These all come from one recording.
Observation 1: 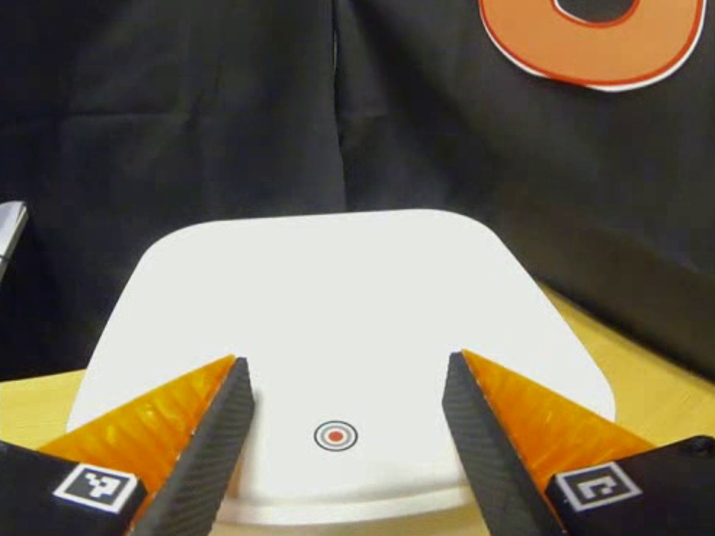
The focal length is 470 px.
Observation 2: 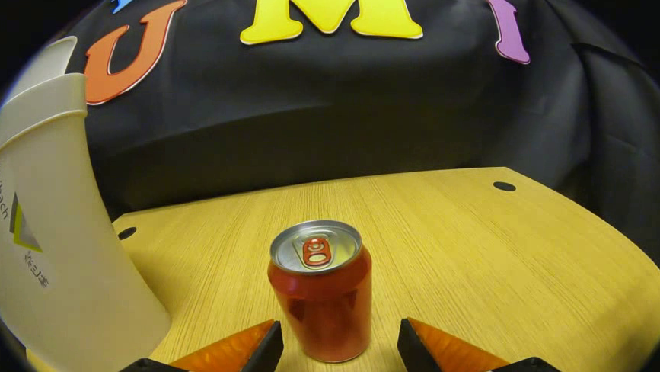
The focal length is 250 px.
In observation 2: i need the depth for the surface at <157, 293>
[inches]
The depth is 8.9 inches.
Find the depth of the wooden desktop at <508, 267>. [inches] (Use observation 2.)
About 8.1 inches from the camera.
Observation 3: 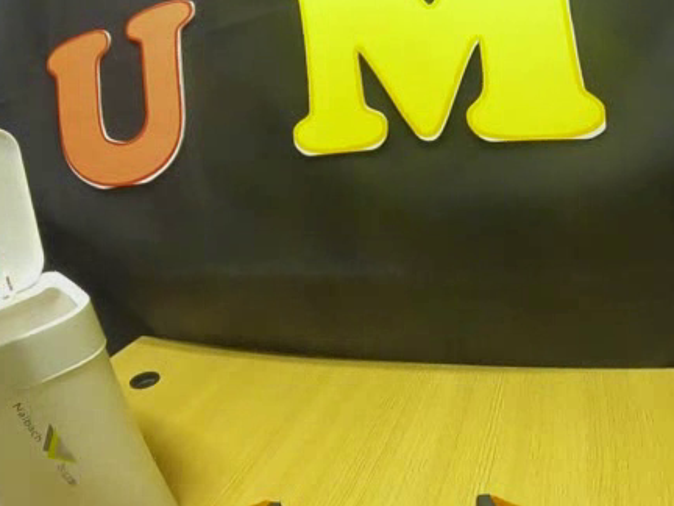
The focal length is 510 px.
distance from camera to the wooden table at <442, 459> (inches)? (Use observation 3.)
About 19.0 inches.
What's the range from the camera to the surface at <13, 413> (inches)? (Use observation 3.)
The surface at <13, 413> sits about 11.5 inches away.
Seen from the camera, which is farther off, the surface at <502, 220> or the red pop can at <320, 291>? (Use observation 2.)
The surface at <502, 220> is further.
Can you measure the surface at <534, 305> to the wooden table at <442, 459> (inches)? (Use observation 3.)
Close to 9.4 inches.
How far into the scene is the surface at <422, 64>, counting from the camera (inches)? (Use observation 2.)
Around 15.9 inches.
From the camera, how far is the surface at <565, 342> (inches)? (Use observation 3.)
22.9 inches from the camera.
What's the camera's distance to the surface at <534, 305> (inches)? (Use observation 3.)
The depth is 22.4 inches.
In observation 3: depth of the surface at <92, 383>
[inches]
Estimated at 13.6 inches.
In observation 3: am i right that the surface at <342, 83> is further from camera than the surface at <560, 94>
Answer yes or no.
Yes.
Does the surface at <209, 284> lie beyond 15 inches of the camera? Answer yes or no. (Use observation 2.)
No.
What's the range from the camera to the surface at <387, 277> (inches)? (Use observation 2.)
Estimated at 8.9 inches.
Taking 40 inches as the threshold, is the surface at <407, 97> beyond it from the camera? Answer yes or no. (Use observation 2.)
No.
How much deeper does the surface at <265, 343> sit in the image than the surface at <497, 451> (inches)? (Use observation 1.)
By about 3.7 inches.
